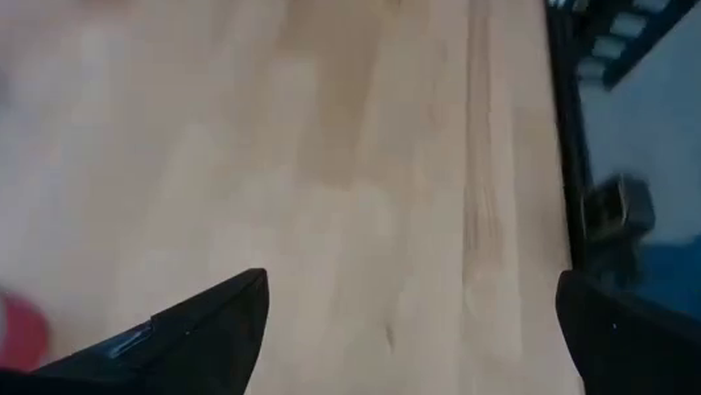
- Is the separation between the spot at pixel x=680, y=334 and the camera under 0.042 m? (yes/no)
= No
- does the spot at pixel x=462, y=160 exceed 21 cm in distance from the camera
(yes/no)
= Yes
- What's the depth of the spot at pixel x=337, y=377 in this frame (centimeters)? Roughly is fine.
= 28
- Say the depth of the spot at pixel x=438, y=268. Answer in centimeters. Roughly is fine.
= 33
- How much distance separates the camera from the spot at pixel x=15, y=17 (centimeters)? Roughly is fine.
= 38
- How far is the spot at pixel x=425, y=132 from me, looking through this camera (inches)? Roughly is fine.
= 15
